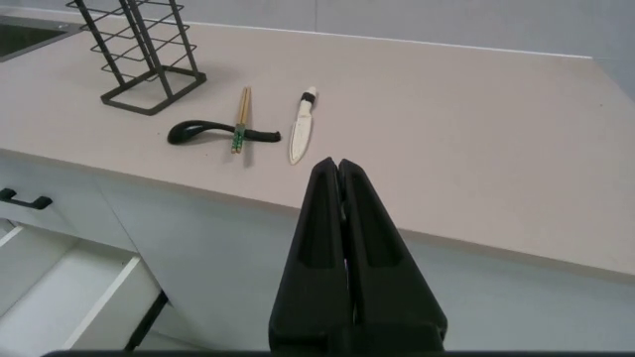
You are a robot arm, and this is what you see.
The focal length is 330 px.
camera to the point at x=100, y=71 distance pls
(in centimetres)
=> Roughly 66.8 cm.
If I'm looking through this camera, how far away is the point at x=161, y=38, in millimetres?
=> Roughly 823 mm.
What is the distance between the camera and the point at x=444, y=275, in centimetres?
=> Roughly 40.9 cm.
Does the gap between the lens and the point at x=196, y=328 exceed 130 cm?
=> Nope.
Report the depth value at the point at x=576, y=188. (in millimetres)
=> Roughly 411 mm.
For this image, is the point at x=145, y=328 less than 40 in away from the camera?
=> Yep.
